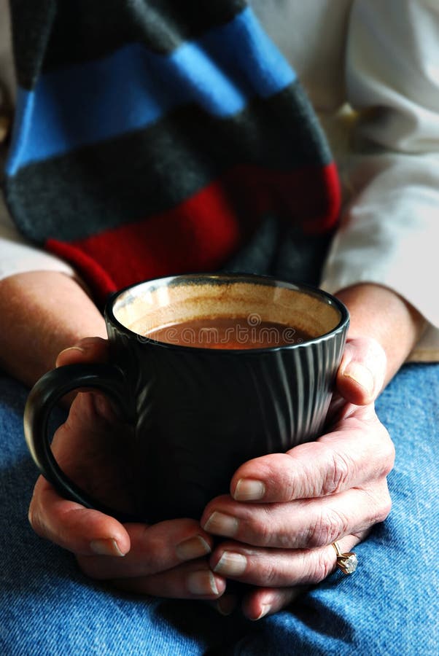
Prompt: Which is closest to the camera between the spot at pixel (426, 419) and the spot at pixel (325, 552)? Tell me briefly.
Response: The spot at pixel (325, 552) is closer.

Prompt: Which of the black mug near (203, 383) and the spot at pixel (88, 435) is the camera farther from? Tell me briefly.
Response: The farther one is the spot at pixel (88, 435).

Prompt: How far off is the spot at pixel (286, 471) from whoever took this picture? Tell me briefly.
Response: The depth is 396 mm.

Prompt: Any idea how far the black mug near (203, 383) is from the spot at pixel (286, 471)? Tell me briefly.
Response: I get 51 mm.

